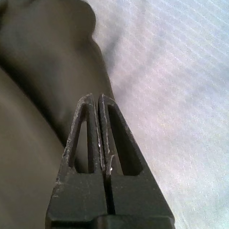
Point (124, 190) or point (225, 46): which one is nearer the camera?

It looks like point (124, 190) is nearer.

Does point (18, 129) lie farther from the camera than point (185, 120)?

no

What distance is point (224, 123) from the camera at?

I'd say 25.1 centimetres.

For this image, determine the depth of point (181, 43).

22.9 centimetres from the camera.

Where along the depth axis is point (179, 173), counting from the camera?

25.4 centimetres, roughly.

